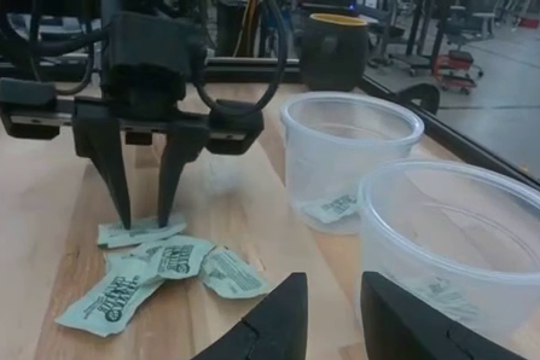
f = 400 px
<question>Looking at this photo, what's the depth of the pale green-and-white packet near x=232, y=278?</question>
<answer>approx. 26.2 centimeters</answer>
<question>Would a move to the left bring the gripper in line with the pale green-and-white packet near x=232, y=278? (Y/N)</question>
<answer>Y</answer>
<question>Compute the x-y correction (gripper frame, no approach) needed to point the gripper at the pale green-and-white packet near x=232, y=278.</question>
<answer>5.3 centimeters to the left, then 7.3 centimeters down</answer>
